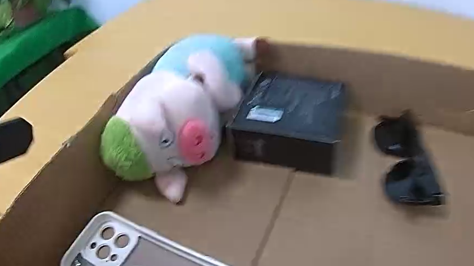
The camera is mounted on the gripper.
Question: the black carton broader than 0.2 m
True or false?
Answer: false

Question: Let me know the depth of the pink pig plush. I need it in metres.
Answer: approx. 0.275 m

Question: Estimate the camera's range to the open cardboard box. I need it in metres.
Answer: approx. 0.325 m

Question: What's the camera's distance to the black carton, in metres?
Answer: approx. 0.308 m

